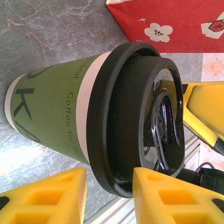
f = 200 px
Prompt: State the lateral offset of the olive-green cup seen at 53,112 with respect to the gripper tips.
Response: 3.1 cm to the left

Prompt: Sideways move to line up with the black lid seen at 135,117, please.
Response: 1.1 cm to the right

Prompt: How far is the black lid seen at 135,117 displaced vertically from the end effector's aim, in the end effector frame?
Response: 2.9 cm up

